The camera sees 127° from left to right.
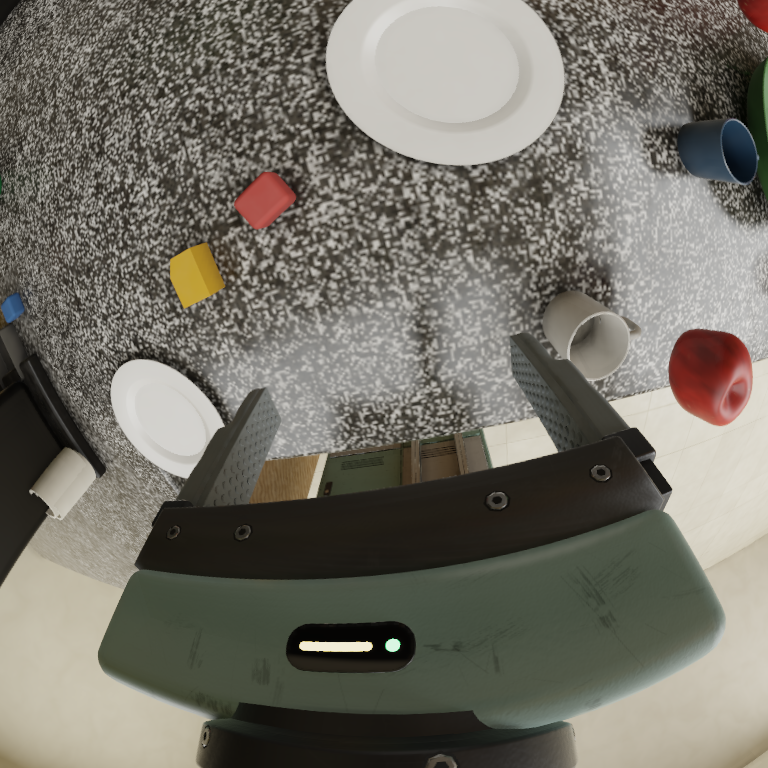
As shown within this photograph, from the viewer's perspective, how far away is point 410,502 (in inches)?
2.42

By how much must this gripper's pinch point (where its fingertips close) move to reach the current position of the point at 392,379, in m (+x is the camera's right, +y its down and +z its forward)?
(0.010, -0.005, 0.345)

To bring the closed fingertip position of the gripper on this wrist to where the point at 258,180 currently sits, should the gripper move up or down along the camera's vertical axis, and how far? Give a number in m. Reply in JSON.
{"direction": "up", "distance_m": 0.230}

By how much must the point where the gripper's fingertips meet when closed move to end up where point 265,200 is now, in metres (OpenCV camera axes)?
(-0.137, -0.208, 0.188)

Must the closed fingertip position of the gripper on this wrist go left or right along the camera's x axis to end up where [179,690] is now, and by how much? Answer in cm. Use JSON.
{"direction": "left", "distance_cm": 3.4}

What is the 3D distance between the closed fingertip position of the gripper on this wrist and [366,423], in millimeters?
395

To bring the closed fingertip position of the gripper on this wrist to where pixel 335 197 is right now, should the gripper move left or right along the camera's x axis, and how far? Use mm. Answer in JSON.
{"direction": "left", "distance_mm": 60}

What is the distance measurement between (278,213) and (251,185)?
4.9 centimetres

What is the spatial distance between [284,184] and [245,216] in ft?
0.20

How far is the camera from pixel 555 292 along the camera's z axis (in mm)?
414

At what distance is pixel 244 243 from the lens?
405 millimetres

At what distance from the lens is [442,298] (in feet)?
1.42

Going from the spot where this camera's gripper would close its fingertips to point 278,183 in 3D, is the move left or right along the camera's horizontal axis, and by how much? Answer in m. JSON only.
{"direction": "left", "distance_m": 0.122}

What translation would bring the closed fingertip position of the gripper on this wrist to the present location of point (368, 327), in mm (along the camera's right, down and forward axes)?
(-23, -74, 306)

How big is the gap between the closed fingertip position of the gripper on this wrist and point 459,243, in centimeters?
30.9

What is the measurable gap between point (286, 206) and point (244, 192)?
0.05 meters

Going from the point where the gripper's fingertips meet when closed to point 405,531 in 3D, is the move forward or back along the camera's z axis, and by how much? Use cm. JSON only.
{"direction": "back", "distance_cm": 9.7}

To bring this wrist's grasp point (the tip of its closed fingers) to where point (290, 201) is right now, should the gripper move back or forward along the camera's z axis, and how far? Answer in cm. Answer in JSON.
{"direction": "forward", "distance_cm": 20.3}

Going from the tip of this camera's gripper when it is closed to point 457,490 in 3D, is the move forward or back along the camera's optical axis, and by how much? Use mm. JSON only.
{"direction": "back", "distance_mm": 92}

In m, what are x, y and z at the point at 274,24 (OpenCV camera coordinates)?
(-0.136, -0.448, 0.246)
